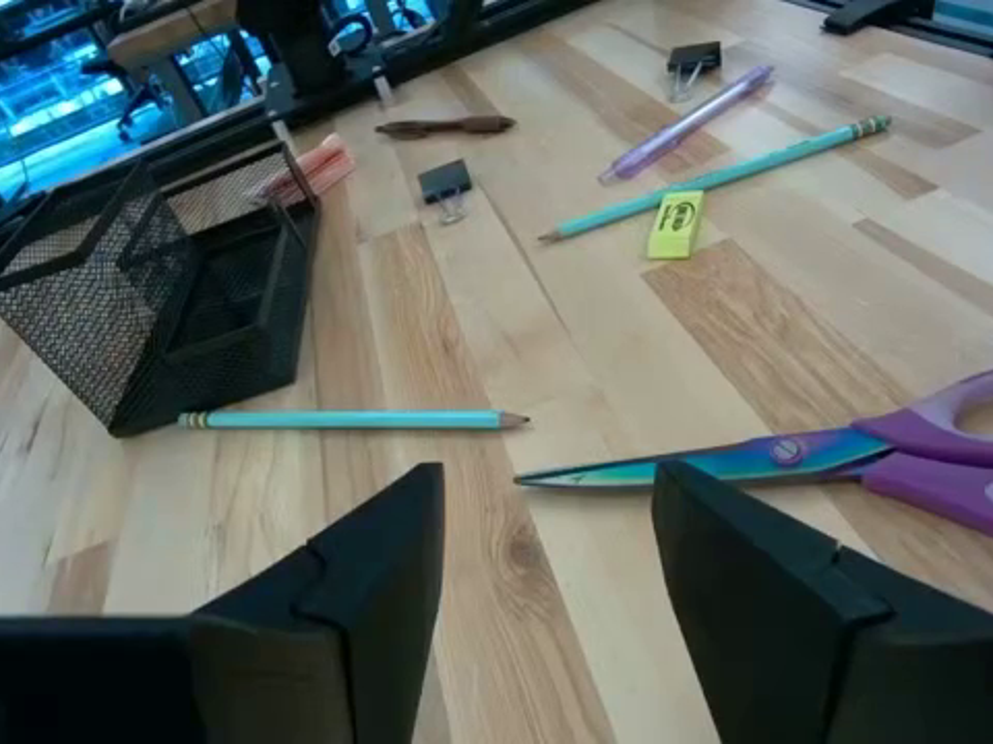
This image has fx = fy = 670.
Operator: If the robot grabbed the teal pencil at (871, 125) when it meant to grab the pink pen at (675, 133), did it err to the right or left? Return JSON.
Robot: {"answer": "right"}
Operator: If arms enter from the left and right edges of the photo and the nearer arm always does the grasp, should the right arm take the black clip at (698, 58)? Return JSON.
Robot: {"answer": "yes"}
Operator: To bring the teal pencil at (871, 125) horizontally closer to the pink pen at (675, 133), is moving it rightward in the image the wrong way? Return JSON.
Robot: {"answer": "yes"}
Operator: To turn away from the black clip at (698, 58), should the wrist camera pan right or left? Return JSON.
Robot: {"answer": "left"}
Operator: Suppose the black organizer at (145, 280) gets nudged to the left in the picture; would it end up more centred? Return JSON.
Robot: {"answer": "no"}
